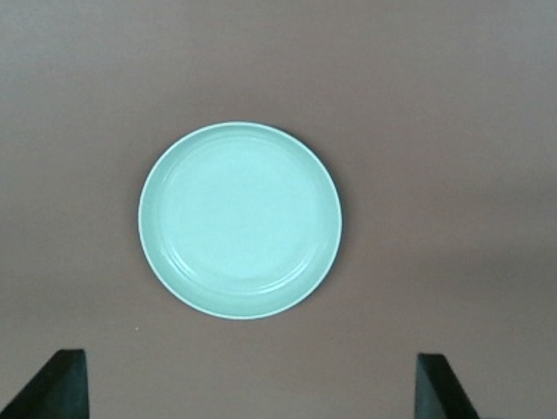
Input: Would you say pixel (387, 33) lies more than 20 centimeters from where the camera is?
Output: yes
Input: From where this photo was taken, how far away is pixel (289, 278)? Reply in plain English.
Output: The distance from the camera to pixel (289, 278) comes out to 57.4 centimeters.
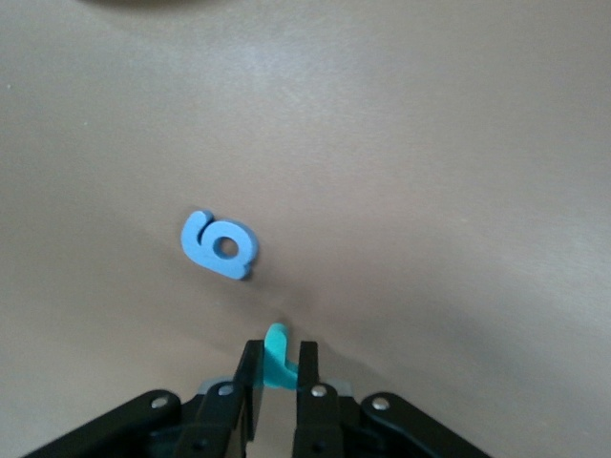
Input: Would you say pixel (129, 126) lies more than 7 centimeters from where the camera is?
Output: yes
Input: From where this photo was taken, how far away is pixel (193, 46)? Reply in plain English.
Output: The distance from the camera to pixel (193, 46) comes out to 15.9 centimeters.
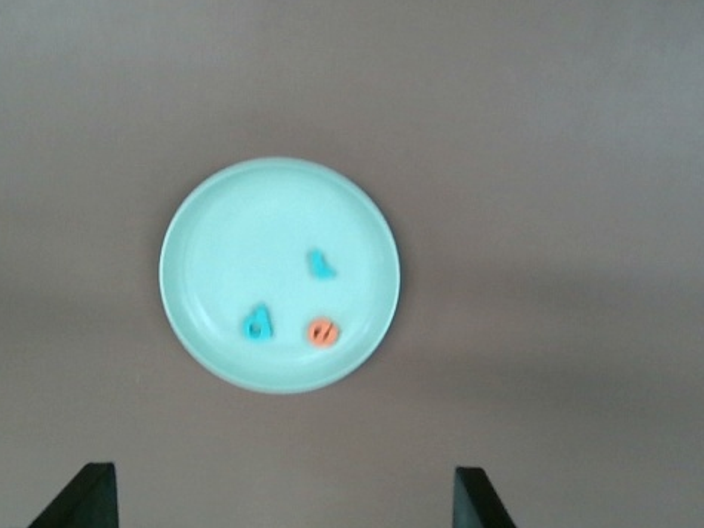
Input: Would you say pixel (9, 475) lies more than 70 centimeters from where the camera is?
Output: no
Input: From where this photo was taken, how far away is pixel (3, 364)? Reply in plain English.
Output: The distance from the camera to pixel (3, 364) comes out to 51.2 centimeters.
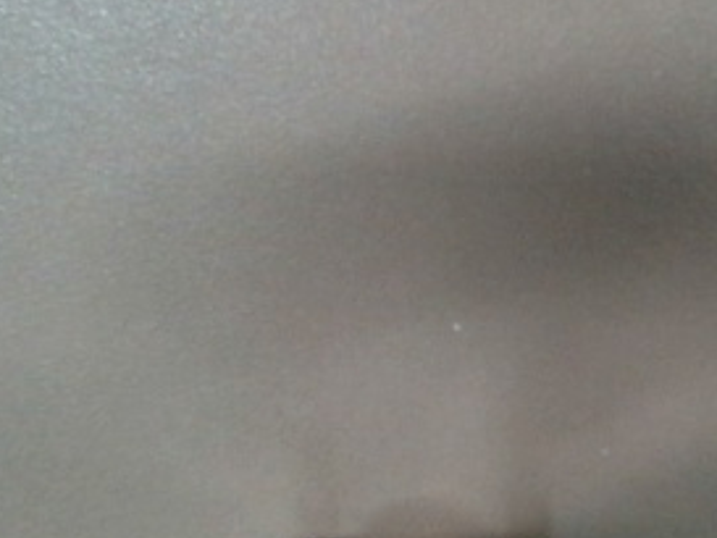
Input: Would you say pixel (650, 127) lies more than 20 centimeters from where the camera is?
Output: no
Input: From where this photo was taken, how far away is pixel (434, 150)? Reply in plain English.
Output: The distance from the camera to pixel (434, 150) comes out to 14.5 centimeters.
